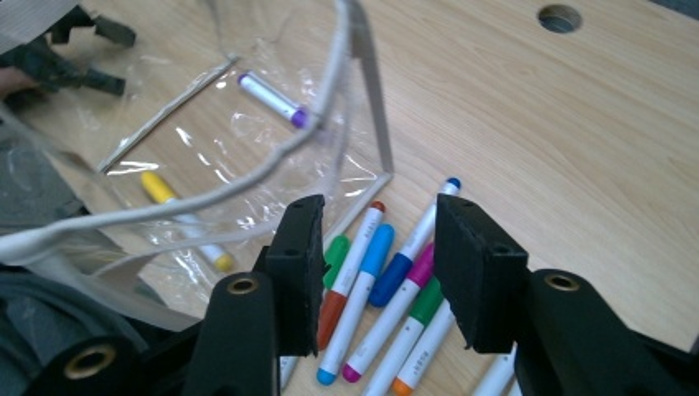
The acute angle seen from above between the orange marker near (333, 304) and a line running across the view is 67°.
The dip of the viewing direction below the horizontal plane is 65°.
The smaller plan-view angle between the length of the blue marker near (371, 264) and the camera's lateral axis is 66°.
